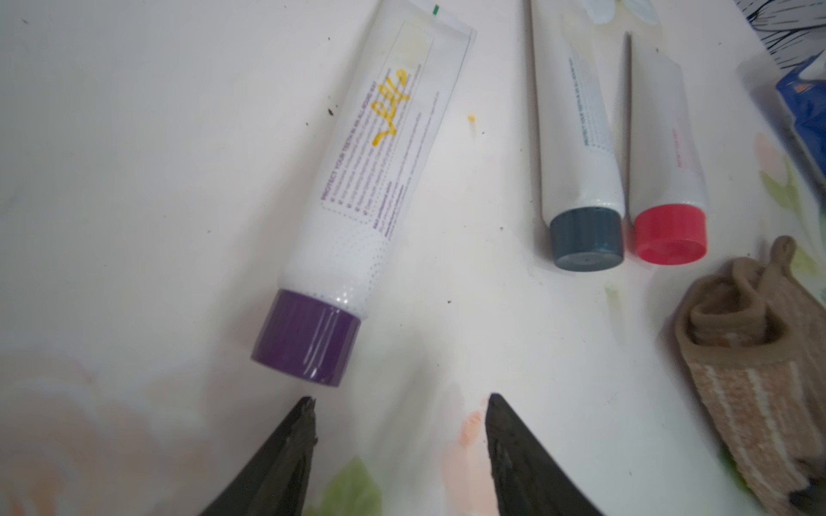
1. Gripper tips nearest to the dark-capped tube at x=577, y=134 or the red-capped tube at x=666, y=134?
the dark-capped tube
2. how far do my fingers have to go to hit the toothpaste tube at x=375, y=178, each way
11 mm to the left; 64 mm up; 39 mm forward
